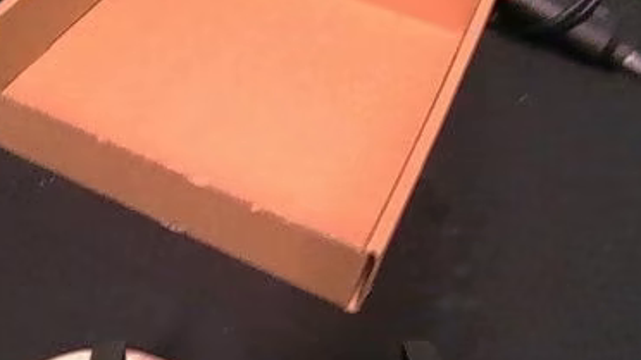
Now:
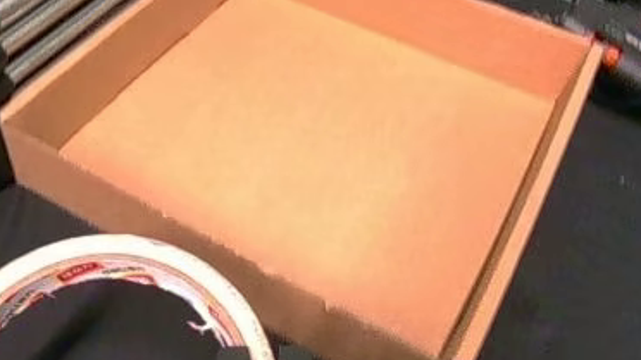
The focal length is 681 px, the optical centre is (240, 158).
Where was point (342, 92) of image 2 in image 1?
[266, 32]
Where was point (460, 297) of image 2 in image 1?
[379, 205]
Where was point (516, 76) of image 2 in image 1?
[427, 11]
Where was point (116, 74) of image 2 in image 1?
[49, 23]
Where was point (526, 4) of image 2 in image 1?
out of view
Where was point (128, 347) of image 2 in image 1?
[73, 266]
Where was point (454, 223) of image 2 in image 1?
[372, 142]
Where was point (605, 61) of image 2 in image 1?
out of view
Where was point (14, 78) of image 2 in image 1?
out of view
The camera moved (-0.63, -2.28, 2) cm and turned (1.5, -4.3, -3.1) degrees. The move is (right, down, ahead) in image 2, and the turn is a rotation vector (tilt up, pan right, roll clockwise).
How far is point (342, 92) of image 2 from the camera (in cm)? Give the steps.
Match in image 1: (266, 32)
Lens distortion: small
Corrected for the turn = (266, 32) rotated by (-1.5, 4.3, 3.1) degrees = (323, 53)
Shift in y = 53 - 92 = -39 px
Pixels from centre = 53 - 158 = -105 px
Depth = (focal length * move down - pixels from centre * move ahead) / shift = (681 * (-2.28) - (-105) * 2) / (-39) = (-1552.68 - (-210)) / (-39) = -1342.68 / (-39) = 34.4 cm
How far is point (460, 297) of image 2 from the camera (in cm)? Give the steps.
Match in image 1: (379, 205)
Lens distortion: small
Corrected for the turn = (379, 205) rotated by (-1.5, 4.3, 3.1) degrees = (430, 233)
Shift in y = 233 - 297 = -64 px
Pixels from centre = 233 - 158 = 75 px
Depth = (focal length * move down - pixels from centre * move ahead) / shift = (681 * (-2.28) - 75 * 2) / (-64) = (-1552.68 - 150) / (-64) = -1702.68 / (-64) = 26.6 cm
